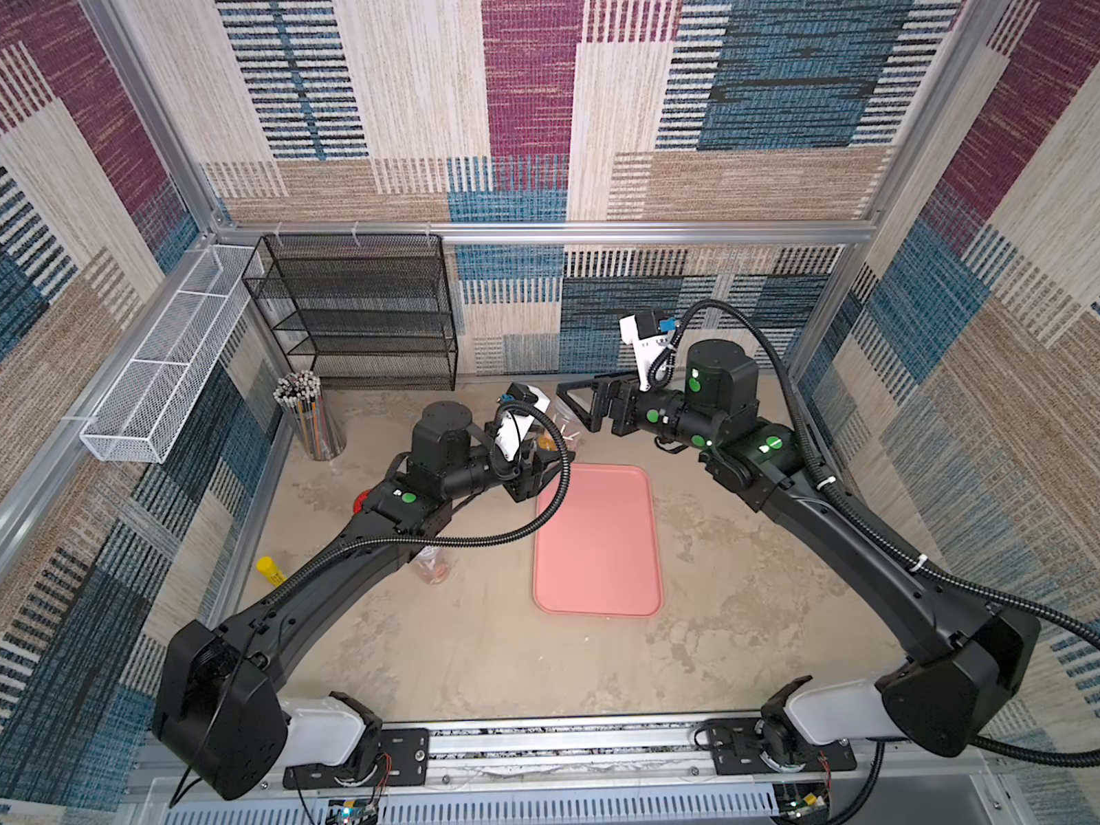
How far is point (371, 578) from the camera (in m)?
0.519
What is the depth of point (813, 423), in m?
1.200
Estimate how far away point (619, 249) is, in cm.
102.8
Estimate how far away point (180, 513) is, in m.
0.865
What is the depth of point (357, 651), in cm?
84.9
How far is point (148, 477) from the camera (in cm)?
79.2
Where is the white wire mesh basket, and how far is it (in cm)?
(141, 417), 71.6 cm
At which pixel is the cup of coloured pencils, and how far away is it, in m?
(325, 437), 1.047 m
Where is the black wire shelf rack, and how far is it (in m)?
(348, 311), 1.118 m
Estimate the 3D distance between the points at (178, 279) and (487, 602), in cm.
74.0
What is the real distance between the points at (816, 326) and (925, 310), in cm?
29.0
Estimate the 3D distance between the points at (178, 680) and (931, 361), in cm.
108.1
